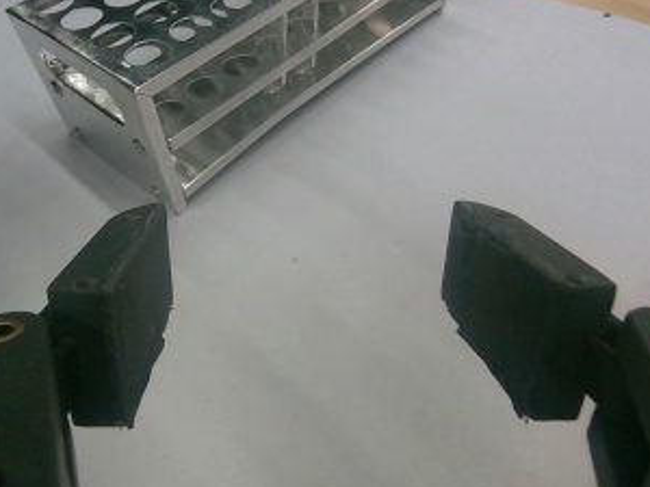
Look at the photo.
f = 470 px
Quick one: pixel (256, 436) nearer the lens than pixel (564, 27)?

yes

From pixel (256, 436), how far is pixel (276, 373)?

about 0.024m

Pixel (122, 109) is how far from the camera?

about 0.185m

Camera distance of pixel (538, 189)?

about 0.238m

